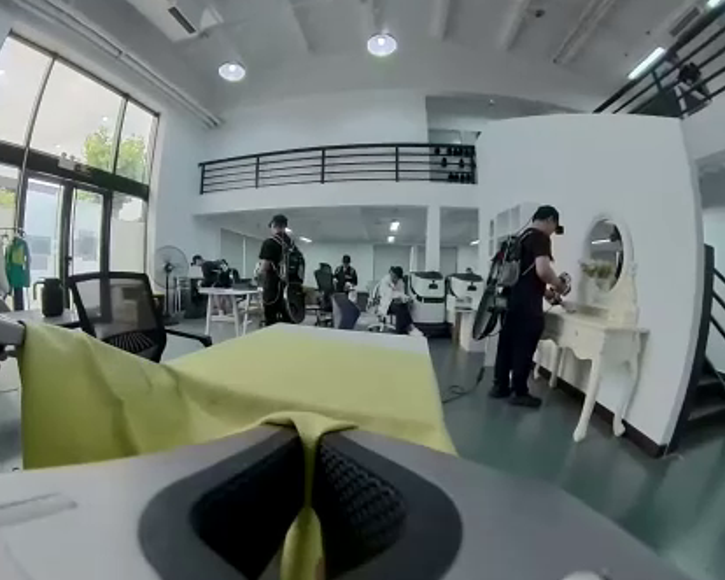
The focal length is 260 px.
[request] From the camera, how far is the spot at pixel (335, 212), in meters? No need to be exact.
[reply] Somewhere near 5.40 meters.
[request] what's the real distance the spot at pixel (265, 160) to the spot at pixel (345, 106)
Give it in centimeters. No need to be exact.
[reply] About 203 centimeters, straight-line.
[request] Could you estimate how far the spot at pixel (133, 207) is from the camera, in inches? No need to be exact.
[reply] I'd say 151 inches.
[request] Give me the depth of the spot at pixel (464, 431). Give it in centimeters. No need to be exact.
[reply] Its depth is about 162 centimeters.
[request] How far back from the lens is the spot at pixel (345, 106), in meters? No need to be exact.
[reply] I'd estimate 4.88 meters.
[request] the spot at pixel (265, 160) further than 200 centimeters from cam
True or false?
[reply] true
